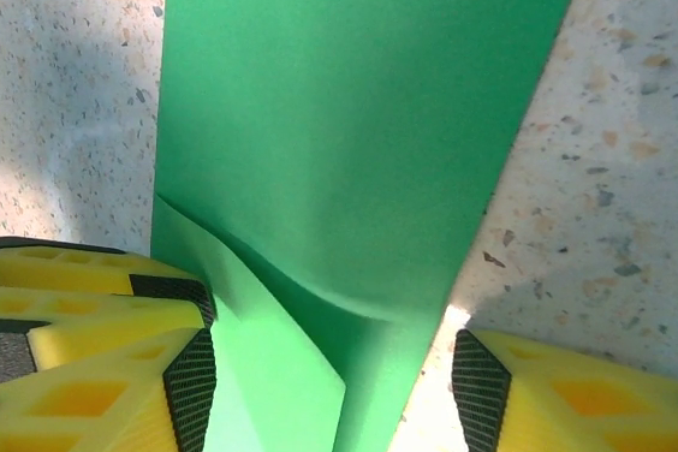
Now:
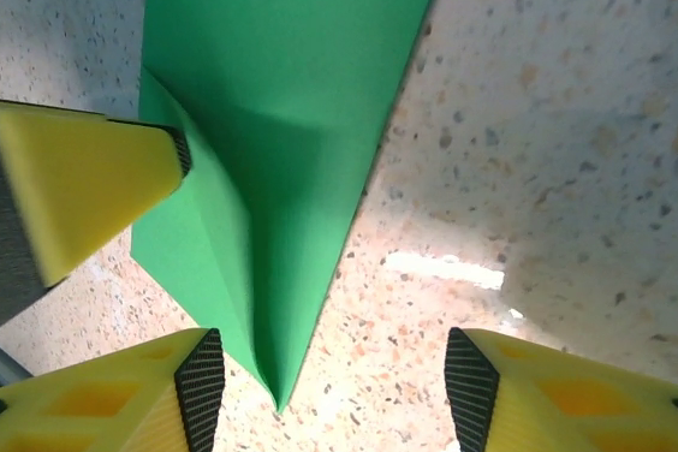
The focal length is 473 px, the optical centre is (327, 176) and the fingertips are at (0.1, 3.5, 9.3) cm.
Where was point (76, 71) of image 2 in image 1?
[69, 193]
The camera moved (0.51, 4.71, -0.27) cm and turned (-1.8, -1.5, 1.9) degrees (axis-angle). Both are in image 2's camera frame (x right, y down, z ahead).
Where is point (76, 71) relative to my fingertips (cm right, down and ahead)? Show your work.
Match in image 1: (69, 193)
Lens distortion: small
Without the rotation = (69, 193) rotated by (1.8, 1.5, -1.9) degrees = (86, 186)
Parallax in y = 186 - 71 = 115 px
Pixels from centre = 186 - 176 = 10 px
Depth = (focal length * move down - pixels from centre * move ahead) / parallax = (473 * 4.71 - 10 * (-0.27)) / 115 = (2227.83 - (-2.7)) / 115 = 2230.53 / 115 = 19.4 cm
Right of the camera = (x - centre x) * depth / focal length = (76 - 327) * 19.4 / 473 = -10.3 cm
Down from the camera = (y - centre y) * depth / focal length = (71 - 176) * 19.4 / 473 = -4.3 cm
From the fingertips = (right, down, depth) - fingertips = (-10.3, -4.3, 19.4) - (0.1, 3.5, 9.3) = (-10.4, -7.8, 10.1) cm
Between the fingers? no
